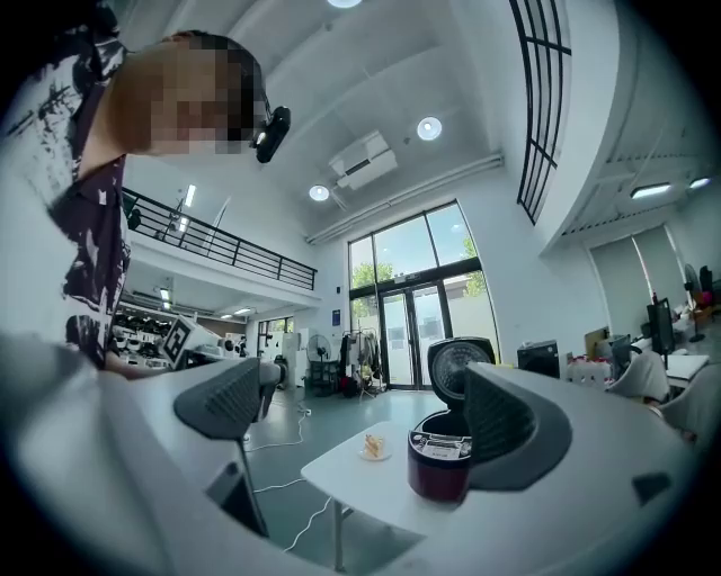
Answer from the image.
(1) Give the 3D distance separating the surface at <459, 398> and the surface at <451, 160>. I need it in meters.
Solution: 5.447
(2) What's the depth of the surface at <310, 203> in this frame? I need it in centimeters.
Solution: 574.3
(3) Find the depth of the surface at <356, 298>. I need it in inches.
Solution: 201.0
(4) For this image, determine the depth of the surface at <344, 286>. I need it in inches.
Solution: 201.9
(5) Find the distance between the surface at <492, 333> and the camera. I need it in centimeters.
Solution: 287.5
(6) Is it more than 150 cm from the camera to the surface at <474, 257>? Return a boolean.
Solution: true
